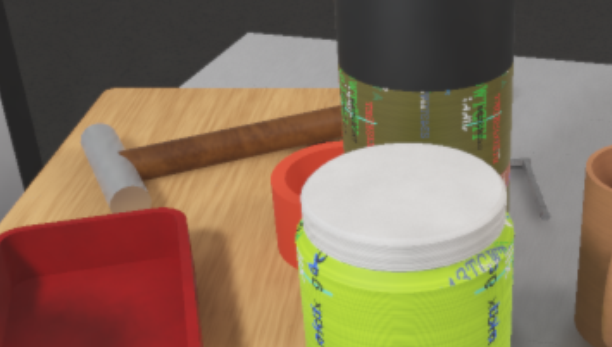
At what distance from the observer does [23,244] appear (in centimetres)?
59.7

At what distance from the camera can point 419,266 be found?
13.64 inches

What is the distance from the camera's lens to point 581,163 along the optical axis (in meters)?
0.692

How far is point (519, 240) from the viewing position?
1.983 feet

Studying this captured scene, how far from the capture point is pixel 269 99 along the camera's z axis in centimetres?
83.4

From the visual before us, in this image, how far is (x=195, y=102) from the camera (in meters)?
0.837

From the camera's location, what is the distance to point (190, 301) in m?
0.514

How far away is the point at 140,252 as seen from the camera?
61.2cm

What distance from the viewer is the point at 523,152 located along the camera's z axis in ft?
2.340
